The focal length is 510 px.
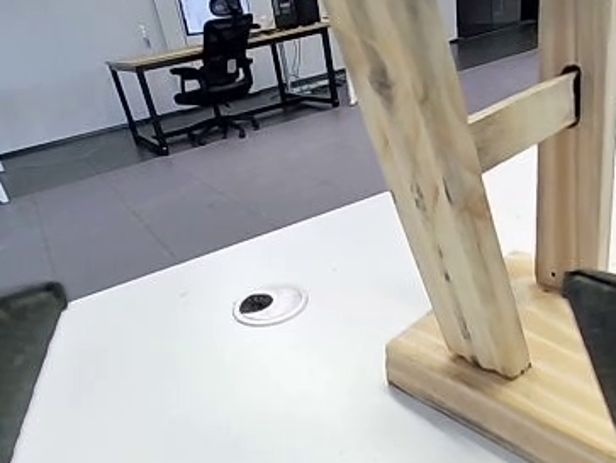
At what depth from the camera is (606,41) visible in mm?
244

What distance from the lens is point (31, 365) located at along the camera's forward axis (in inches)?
3.04

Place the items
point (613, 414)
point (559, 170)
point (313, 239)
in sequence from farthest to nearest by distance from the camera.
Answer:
point (313, 239) → point (559, 170) → point (613, 414)

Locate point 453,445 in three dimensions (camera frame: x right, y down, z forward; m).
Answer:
(0.075, 0.110, 0.262)

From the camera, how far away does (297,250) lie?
0.494 meters

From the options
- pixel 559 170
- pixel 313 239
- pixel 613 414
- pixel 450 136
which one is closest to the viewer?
pixel 613 414

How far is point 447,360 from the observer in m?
0.277

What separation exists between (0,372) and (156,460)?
24.2cm

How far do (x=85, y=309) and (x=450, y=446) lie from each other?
32.7cm

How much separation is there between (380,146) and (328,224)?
31.0cm

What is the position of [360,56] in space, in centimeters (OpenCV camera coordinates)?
(2.0, -6.7, 20.6)

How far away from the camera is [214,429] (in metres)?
0.295

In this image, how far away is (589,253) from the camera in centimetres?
28.4

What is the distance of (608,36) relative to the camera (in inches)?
9.59

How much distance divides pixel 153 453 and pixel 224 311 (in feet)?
0.480

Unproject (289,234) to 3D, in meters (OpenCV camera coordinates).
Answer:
(-0.019, 0.004, 0.519)

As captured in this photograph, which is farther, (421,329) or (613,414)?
(421,329)

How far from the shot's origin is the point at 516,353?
0.249 meters

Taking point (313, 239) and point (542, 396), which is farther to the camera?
point (313, 239)

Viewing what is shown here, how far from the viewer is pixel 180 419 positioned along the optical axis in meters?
0.307

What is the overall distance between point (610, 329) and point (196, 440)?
0.259 m

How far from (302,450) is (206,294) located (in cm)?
20.1

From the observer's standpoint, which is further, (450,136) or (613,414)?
(450,136)
